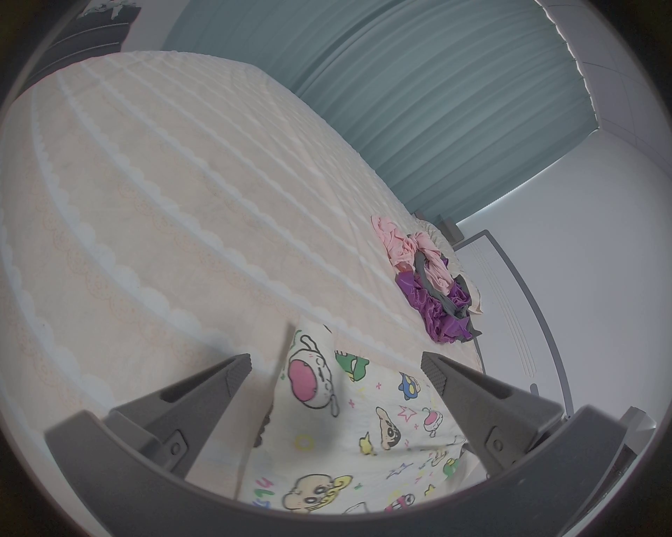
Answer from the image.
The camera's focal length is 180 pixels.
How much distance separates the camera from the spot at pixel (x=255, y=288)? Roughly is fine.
~0.17 m
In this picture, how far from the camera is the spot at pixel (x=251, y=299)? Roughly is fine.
~0.16 m
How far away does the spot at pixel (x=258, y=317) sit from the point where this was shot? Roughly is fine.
~0.15 m
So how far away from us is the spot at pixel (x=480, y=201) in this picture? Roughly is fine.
~1.37 m
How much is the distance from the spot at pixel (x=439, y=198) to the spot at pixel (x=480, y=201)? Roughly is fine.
~0.43 m
